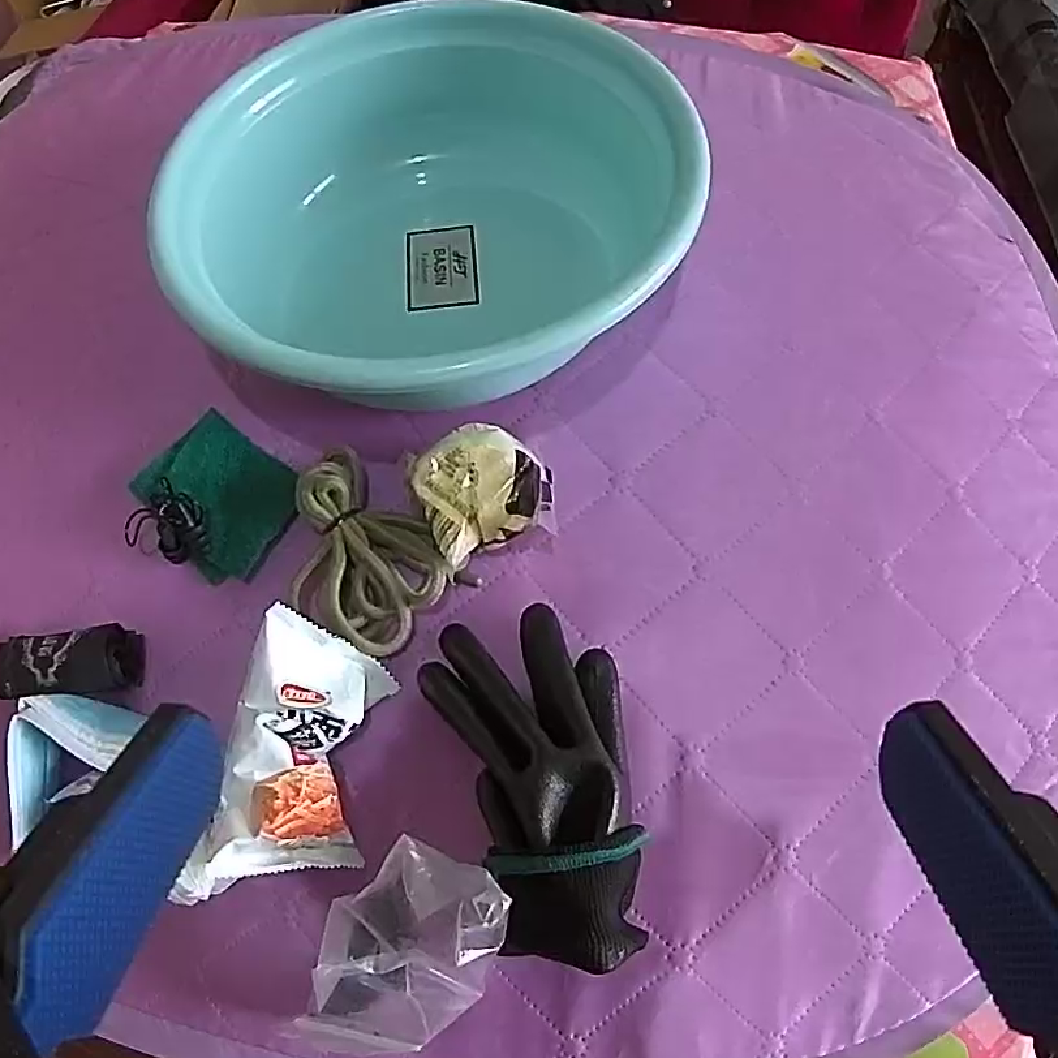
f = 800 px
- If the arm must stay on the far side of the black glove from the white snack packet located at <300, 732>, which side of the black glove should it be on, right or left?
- right
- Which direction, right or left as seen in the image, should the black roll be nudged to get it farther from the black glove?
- left
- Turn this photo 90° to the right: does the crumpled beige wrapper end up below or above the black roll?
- below
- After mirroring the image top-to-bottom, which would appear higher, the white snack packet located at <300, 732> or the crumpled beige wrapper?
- the white snack packet
